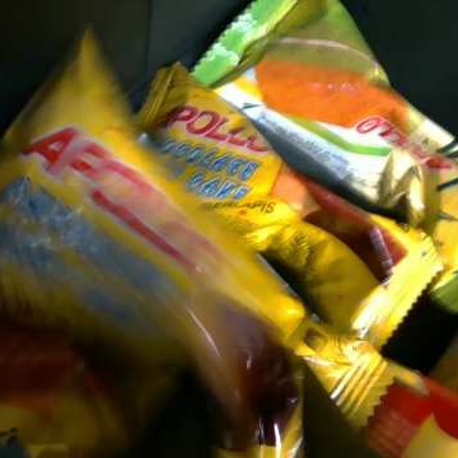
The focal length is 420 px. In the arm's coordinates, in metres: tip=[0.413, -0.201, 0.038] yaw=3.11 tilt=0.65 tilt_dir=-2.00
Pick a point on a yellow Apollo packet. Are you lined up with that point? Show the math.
Yellow Apollo packet: at (361, 261)
Going straight down, the gripper lands at: (245, 375)
Error right in the image ≈ 0.033 m
Error up in the image ≈ 0.027 m
Image right, in the arm's axes = (cos(yaw), sin(yaw)) = (cos(3.11), sin(3.11)) = (-1.000, 0.032)
Image up, in the arm's axes = (-sin(yaw), cos(yaw)) = (-0.032, -1.000)
Move = error right · image right + error up · image up = 0.033 · (-1.000, 0.032) + 0.027 · (-0.032, -1.000) = (-0.034, -0.026) m
New position = tip + move = (0.413, -0.201) + (-0.034, -0.026) = (0.379, -0.227) m
Length of the move = √((-0.034)² + (-0.026)²) = 0.043 m
Lined up (within 0.02 m)? 0.043 ≥ 0.02, so no
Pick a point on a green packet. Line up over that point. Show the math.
Green packet: at (290, 65)
Going straight down, the gripper lands at: (245, 375)
Error right in the image ≈ 0.018 m
Error up in the image ≈ 0.089 m
Image right, in the arm's axes = (cos(yaw), sin(yaw)) = (cos(3.11), sin(3.11)) = (-1.000, 0.032)
Image up, in the arm's axes = (-sin(yaw), cos(yaw)) = (-0.032, -1.000)
Move = error right · image right + error up · image up = 0.018 · (-1.000, 0.032) + 0.089 · (-0.032, -1.000) = (-0.021, -0.088) m
New position = tip + move = (0.413, -0.201) + (-0.021, -0.088) = (0.392, -0.289) m
Length of the move = √((-0.021)² + (-0.088)²) = 0.090 m
Lined up before the move (within 0.02 m)? 0.090 ≥ 0.02, so no
